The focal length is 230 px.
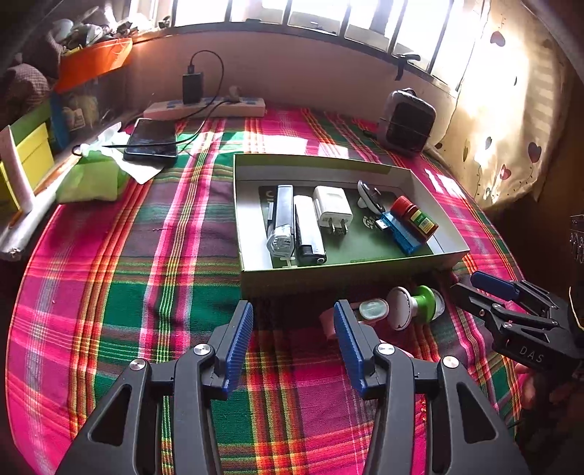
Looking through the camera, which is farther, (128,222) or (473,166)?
(473,166)

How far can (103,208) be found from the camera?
0.18 meters

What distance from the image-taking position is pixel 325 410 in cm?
11.7

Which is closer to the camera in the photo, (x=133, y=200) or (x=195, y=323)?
(x=195, y=323)

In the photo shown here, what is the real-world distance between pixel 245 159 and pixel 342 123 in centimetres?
36.5

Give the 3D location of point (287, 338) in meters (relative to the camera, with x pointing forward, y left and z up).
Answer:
(0.146, 0.003, -0.062)

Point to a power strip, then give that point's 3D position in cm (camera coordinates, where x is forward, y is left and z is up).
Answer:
(204, 108), at (35.4, 16.9, 27.2)

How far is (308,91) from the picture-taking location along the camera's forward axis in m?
0.47

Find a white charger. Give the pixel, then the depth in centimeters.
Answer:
(332, 210), 20.6 centimeters

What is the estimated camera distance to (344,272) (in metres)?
0.15

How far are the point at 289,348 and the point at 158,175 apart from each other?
0.24 meters

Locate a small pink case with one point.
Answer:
[372, 309]

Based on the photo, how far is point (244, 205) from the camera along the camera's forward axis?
0.715 ft

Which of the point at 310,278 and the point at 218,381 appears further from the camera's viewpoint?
the point at 310,278

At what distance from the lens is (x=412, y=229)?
0.728 ft

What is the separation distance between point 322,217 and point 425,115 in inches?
14.59

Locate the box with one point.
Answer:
(350, 269)

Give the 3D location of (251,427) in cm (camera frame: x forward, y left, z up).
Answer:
(10.4, 2.5, -10.9)

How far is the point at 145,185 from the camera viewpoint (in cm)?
21.8

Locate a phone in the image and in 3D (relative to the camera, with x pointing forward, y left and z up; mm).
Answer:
(152, 141), at (243, 194, 149)

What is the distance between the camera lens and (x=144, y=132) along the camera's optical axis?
25.3 centimetres

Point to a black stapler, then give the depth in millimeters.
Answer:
(312, 237), 192 millimeters

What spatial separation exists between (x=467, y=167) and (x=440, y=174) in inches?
8.07
